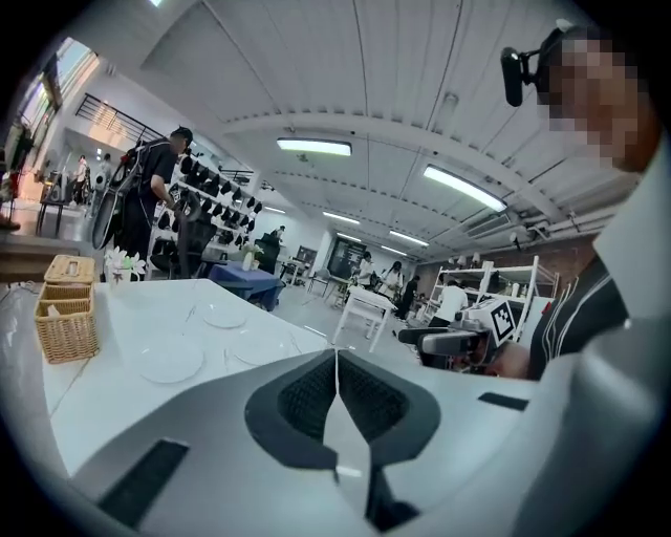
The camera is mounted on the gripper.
### The surface at column 213, row 361 from the surface at column 359, row 241, distance?
(a) 15.5 ft
(b) 23.5 ft
(a)

### I want the one farther from the camera, the surface at column 475, row 308 or the surface at column 374, row 185.
(a) the surface at column 374, row 185
(b) the surface at column 475, row 308
(a)

### Camera-to-surface at column 332, row 233 range?
(a) 26.0 ft
(b) 9.7 ft
(c) 15.9 ft
(d) 42.5 ft
(c)

### Depth of the surface at column 457, row 276 from the viewer?
(a) 6.1 ft
(b) 3.5 ft
(c) 10.4 ft
(d) 17.9 ft
(c)

